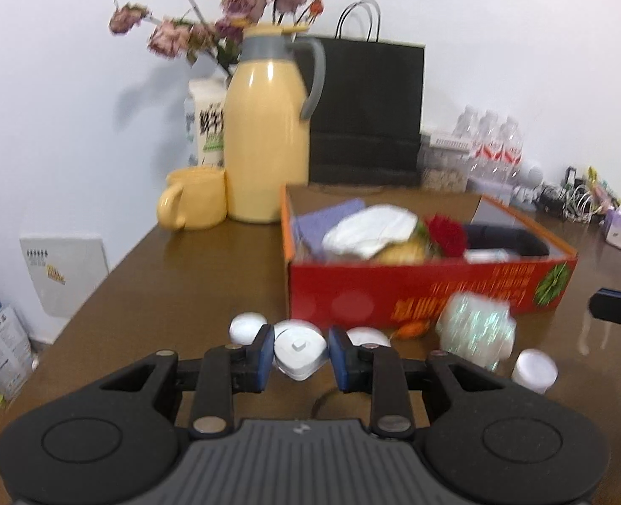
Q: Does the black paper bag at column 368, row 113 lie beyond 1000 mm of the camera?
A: No.
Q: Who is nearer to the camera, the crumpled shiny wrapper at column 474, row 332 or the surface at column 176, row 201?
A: The crumpled shiny wrapper at column 474, row 332.
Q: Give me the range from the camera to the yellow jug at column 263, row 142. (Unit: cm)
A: 43.4 cm.
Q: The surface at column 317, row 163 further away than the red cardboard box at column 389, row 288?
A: Yes.
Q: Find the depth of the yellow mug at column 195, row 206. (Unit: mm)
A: 444 mm.
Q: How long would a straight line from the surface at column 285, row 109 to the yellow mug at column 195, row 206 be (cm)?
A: 19.3 cm.
